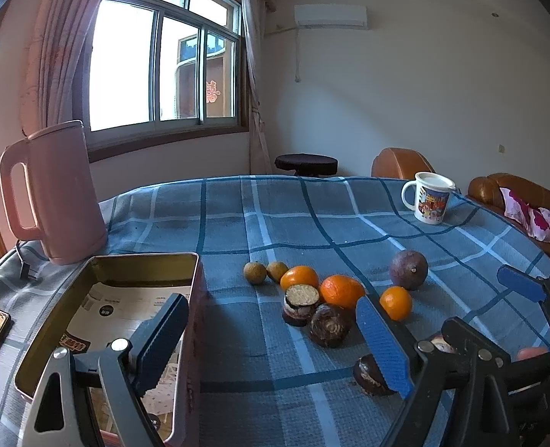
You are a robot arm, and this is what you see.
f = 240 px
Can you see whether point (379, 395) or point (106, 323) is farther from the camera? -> Of point (379, 395) and point (106, 323), the more distant from the viewpoint is point (106, 323).
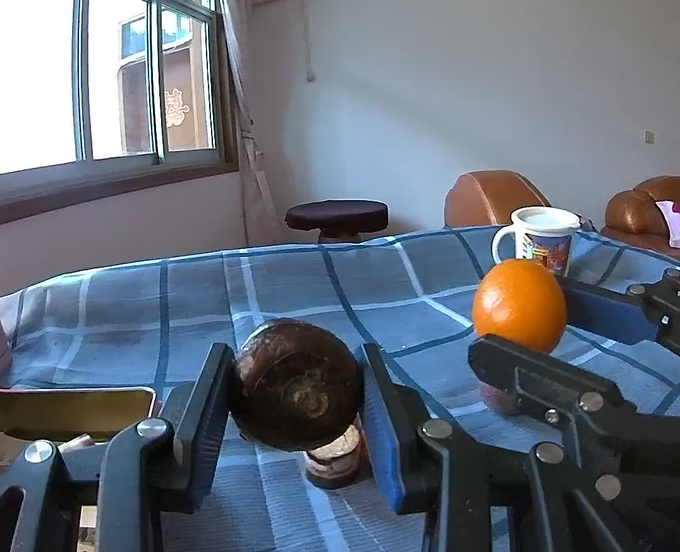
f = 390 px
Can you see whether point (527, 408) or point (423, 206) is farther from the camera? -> Of point (527, 408) and point (423, 206), the more distant from the viewpoint is point (423, 206).
